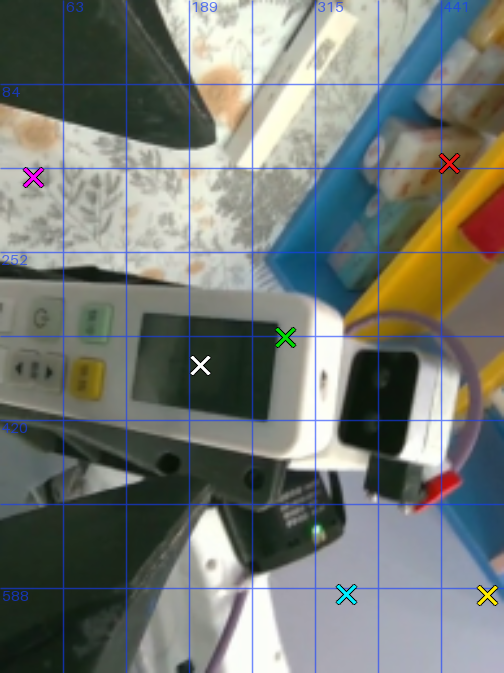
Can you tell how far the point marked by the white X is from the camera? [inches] 5.1 inches
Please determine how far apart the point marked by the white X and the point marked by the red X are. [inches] 20.9 inches
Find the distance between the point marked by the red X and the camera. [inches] 22.7 inches
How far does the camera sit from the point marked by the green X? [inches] 4.7 inches
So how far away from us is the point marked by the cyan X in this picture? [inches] 28.4 inches
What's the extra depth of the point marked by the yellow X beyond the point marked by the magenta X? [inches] 8.7 inches
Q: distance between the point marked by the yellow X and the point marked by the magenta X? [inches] 25.3 inches
